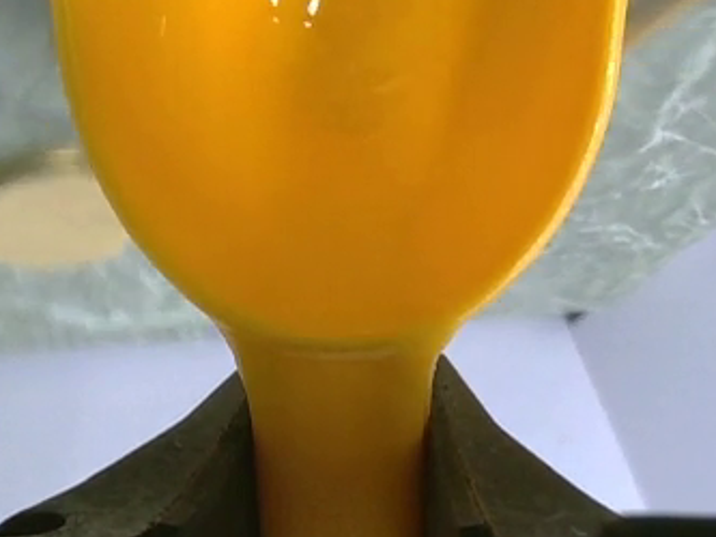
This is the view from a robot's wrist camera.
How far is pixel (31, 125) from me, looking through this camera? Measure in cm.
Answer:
Somewhere near 34.6 cm.
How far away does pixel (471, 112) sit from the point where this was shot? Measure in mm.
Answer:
Depth: 100 mm.
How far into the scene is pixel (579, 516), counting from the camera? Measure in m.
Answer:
That's 0.076 m.
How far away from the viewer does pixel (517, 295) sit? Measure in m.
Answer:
Approximately 0.702 m.
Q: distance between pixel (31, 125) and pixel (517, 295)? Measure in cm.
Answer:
They're about 45.2 cm apart.
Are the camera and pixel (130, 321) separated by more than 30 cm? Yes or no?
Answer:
yes
